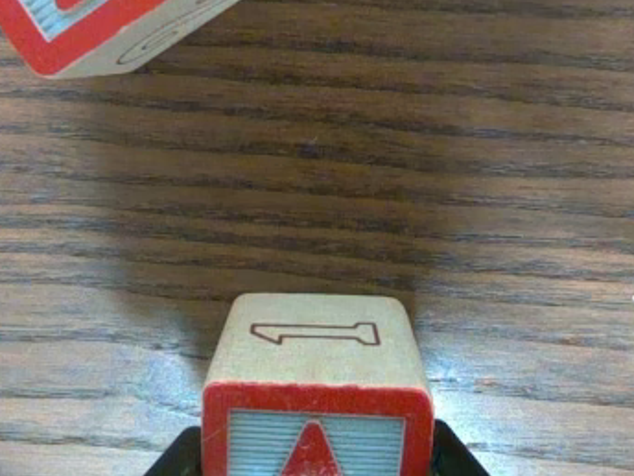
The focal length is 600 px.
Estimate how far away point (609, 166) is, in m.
0.095
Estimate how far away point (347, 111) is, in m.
0.094
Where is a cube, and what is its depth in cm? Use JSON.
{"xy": [316, 393], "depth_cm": 7.5}
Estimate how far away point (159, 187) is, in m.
0.098
